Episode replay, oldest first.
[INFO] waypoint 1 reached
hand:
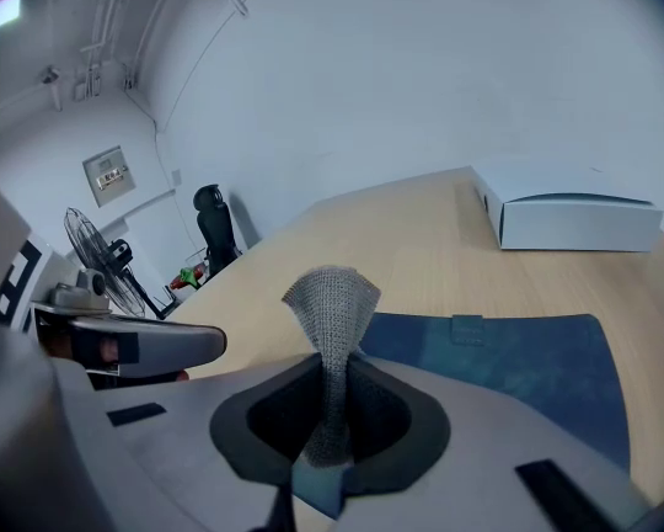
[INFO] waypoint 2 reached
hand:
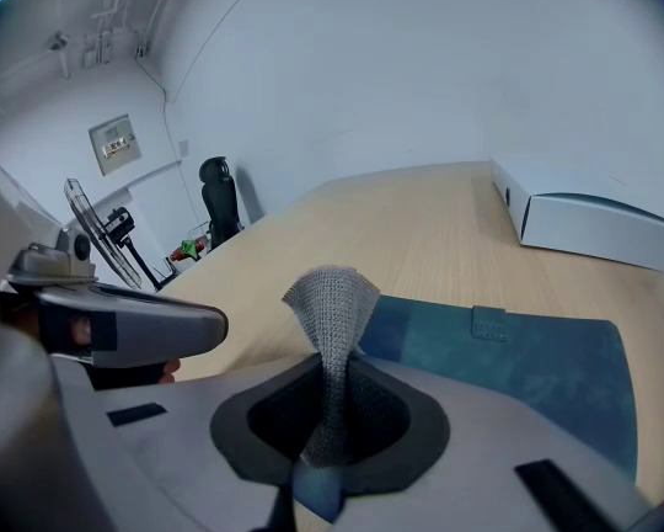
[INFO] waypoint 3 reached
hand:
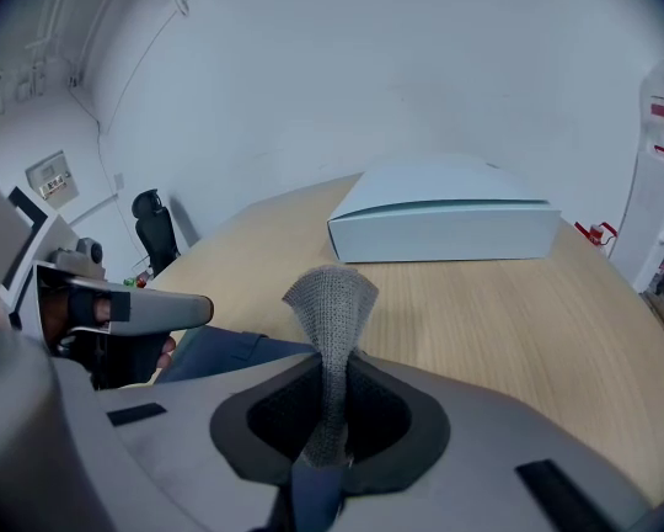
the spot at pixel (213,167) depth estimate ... 0.95 m
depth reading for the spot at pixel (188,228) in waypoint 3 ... 1.35 m
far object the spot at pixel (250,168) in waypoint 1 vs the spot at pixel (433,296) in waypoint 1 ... the spot at pixel (250,168) in waypoint 1
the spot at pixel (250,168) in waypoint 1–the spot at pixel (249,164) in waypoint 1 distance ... 0.03 m
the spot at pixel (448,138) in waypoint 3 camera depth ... 0.57 m
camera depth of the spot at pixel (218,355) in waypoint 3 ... 0.15 m
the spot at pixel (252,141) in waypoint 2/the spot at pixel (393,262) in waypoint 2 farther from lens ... the spot at pixel (252,141) in waypoint 2
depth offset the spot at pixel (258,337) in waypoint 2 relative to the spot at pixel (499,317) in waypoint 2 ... 0.08 m
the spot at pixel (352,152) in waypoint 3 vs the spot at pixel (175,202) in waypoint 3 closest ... the spot at pixel (352,152) in waypoint 3
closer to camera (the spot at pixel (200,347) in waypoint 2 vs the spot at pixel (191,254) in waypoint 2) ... the spot at pixel (200,347) in waypoint 2
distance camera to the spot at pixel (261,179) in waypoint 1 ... 1.18 m
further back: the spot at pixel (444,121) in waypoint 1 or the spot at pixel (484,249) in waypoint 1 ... the spot at pixel (444,121) in waypoint 1
